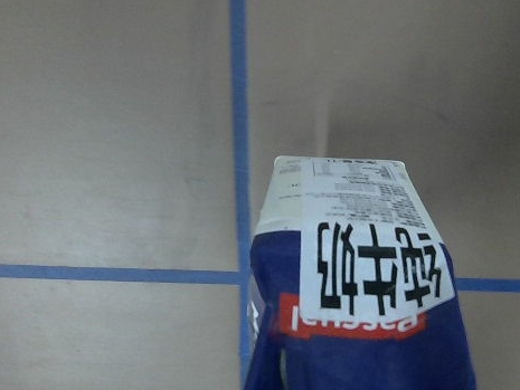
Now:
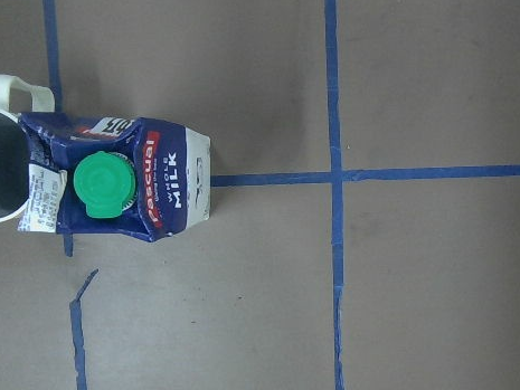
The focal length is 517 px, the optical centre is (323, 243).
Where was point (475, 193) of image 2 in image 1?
hidden
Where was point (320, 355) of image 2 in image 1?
out of view
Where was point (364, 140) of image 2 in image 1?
hidden
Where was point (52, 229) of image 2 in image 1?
out of view
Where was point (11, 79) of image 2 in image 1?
out of view
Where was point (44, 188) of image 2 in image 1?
out of view
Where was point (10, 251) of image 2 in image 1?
out of view
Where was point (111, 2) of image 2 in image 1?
out of view
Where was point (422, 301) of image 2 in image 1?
out of view
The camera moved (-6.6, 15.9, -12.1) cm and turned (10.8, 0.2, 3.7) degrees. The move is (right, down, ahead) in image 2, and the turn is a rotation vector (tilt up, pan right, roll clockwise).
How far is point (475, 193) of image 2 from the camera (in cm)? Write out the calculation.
Same point in image 1: hidden, so can't triangulate
Estimated depth ≈ 48.5 cm
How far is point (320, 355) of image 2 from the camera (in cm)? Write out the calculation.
Same point in image 1: out of view, so can't triangulate
Estimated depth ≈ 49.9 cm
